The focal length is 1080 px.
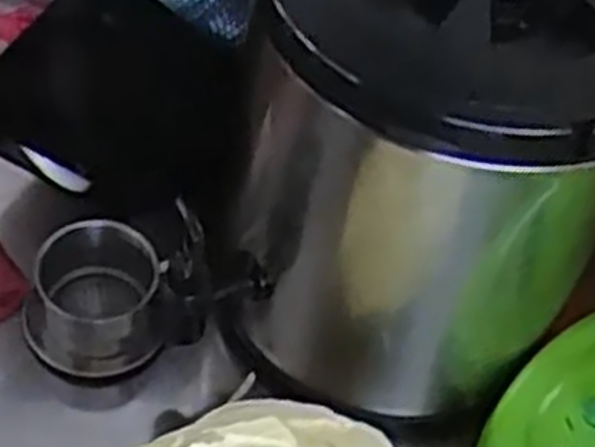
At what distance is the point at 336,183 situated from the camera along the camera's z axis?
58.6 cm

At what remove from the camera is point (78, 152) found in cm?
67.9

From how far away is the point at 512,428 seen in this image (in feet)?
2.049

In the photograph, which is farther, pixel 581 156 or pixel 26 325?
pixel 26 325

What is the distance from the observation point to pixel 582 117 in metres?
0.469

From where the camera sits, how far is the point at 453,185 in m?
0.552

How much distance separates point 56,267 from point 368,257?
21.4 centimetres

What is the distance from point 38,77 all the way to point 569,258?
317 millimetres

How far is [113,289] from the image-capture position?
692 millimetres

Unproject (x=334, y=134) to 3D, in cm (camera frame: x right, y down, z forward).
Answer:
(1.9, -4.7, 57.1)

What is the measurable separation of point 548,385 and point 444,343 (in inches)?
2.46

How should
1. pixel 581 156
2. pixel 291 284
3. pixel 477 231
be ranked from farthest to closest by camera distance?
pixel 291 284 → pixel 477 231 → pixel 581 156

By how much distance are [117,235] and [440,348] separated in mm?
211

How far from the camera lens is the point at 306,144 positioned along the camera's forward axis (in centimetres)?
58.8

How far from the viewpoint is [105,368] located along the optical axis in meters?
0.665

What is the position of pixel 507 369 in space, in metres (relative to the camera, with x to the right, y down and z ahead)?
(0.121, 0.085, 0.641)

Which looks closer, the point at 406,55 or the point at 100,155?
the point at 406,55

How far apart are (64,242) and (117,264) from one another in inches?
1.55

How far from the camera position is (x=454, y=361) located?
632 mm

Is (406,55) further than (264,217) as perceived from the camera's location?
No

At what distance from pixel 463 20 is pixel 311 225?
163 millimetres

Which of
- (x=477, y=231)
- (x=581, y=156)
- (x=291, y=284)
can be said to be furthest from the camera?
(x=291, y=284)

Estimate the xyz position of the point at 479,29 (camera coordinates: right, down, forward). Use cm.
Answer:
(8.0, -8.6, 48.9)
